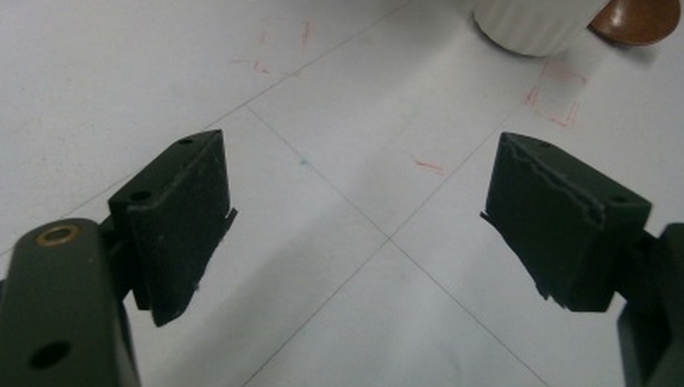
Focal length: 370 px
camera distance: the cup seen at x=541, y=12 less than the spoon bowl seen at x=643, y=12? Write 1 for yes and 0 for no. 1
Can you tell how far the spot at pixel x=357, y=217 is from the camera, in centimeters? 15.5cm
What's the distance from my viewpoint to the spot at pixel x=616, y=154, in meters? 0.189m
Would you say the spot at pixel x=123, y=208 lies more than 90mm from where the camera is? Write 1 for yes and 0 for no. 0
